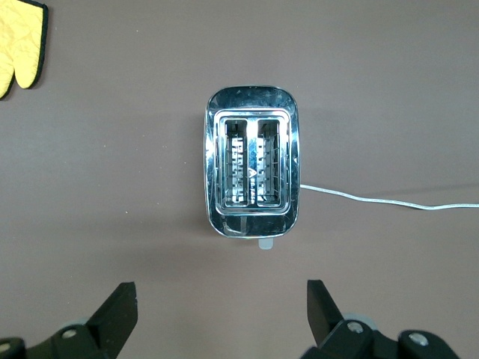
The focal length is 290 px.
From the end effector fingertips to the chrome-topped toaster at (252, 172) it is 31.5 cm.
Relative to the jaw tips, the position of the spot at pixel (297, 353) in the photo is lower.
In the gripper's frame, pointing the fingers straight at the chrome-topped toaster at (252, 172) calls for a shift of 3.2 cm right and 3.7 cm up.
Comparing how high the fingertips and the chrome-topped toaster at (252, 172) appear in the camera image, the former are lower.
